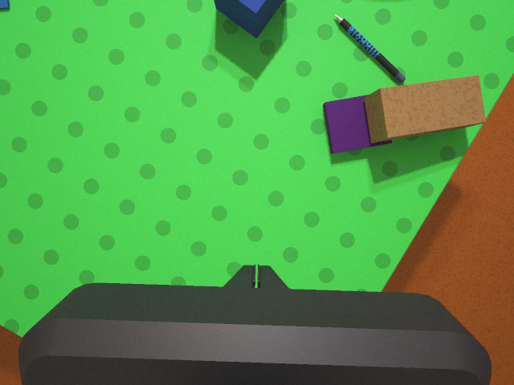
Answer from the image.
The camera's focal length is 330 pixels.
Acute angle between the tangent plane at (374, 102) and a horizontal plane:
81 degrees
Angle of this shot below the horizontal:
88 degrees
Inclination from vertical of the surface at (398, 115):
81 degrees
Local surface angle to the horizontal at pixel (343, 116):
0 degrees
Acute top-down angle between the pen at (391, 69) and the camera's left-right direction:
43 degrees
